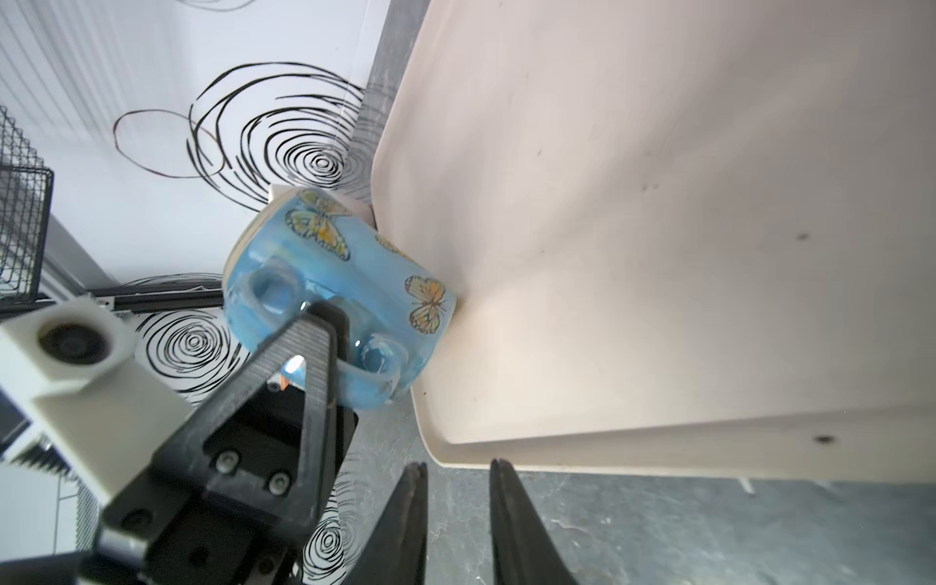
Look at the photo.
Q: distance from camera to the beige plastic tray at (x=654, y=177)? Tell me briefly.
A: 11.5cm or so.
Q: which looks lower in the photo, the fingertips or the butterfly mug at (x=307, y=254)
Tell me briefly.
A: The fingertips are lower in the photo.
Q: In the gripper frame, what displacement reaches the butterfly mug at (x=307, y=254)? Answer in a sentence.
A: The gripper should go 7.1cm left, 3.0cm up and 8.9cm forward.
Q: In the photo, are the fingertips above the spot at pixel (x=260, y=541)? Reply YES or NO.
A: YES.
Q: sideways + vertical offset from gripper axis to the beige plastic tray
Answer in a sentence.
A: I'd say 7.1cm right and 6.9cm up.
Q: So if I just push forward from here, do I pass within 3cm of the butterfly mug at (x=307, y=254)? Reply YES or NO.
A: NO.
